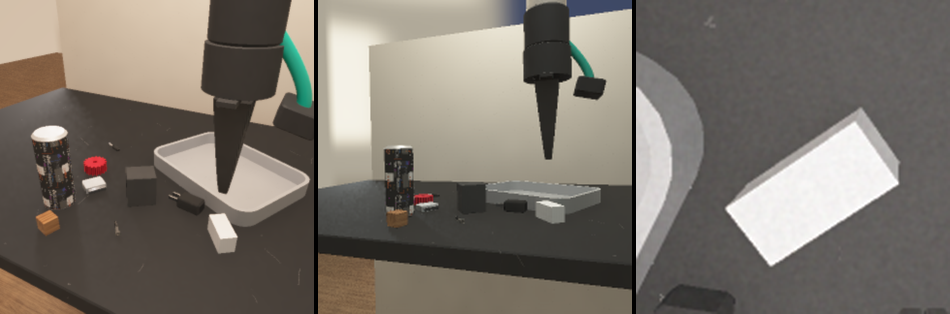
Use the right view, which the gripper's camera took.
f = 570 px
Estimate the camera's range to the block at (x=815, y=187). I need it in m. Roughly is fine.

I'd estimate 0.19 m.

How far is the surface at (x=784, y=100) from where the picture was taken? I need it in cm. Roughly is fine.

Maybe 21 cm.

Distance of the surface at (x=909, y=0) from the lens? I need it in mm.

195 mm.

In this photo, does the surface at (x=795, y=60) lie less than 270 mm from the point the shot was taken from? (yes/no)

yes

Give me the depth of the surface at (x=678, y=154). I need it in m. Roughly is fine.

The surface at (x=678, y=154) sits about 0.20 m away.

